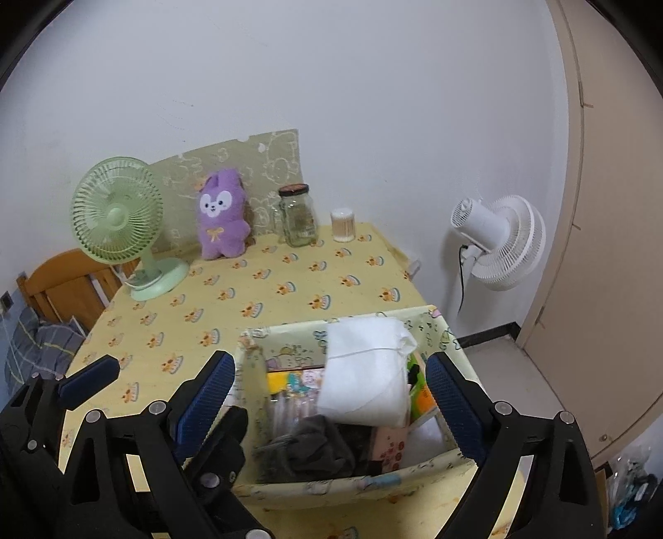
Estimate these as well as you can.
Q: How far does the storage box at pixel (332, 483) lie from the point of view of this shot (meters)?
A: Roughly 0.12 m.
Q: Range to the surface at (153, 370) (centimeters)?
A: Roughly 31 cm.
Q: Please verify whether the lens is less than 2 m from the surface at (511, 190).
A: Yep.
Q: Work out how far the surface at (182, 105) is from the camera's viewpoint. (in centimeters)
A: Roughly 46 cm.
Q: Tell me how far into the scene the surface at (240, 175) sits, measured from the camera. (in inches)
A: Roughly 23 in.
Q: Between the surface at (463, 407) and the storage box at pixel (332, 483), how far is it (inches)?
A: Roughly 4 in.
